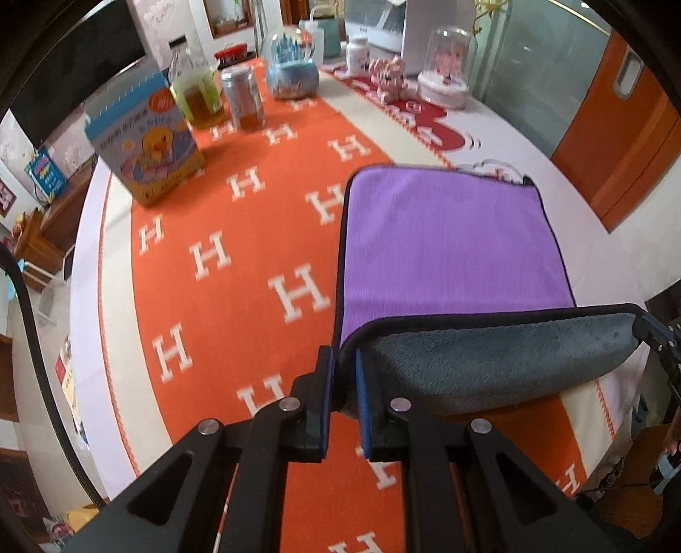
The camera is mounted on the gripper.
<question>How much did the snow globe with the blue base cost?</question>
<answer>The photo can't show that</answer>
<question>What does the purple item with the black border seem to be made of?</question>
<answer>Fabric</answer>
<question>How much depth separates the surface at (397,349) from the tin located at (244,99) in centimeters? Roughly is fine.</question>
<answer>18 cm</answer>
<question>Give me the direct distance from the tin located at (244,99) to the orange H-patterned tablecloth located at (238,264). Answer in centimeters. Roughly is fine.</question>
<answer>27 cm</answer>
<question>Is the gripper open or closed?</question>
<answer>Slightly open, nearly closed</answer>
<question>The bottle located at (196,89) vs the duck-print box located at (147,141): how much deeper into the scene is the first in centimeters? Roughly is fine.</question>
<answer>7 cm</answer>
